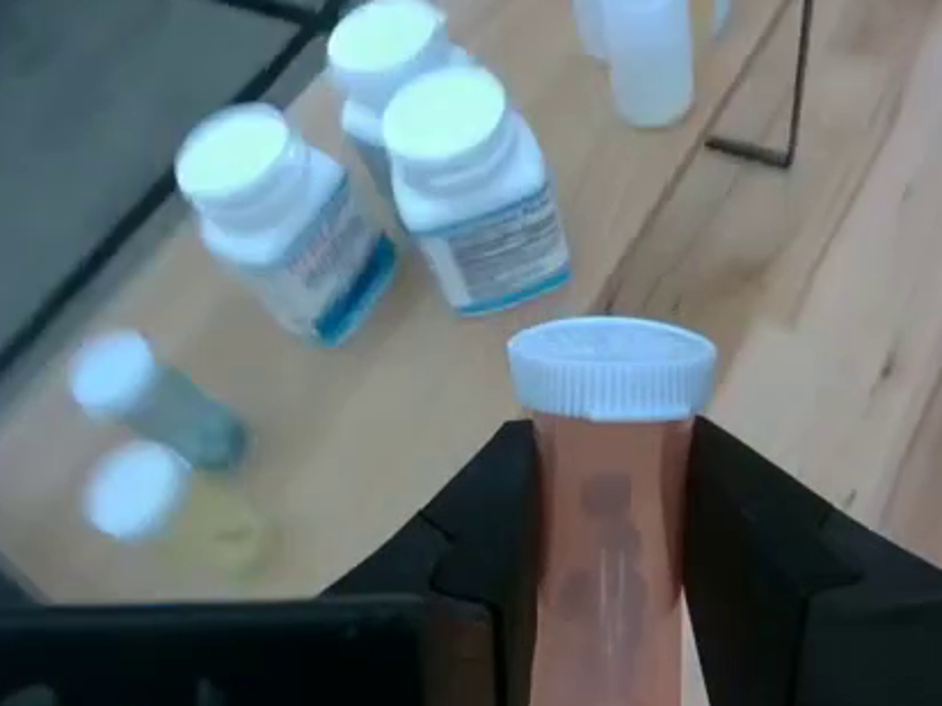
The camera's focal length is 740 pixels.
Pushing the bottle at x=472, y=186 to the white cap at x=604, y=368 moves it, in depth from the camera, closer
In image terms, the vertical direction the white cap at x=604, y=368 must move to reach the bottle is up.
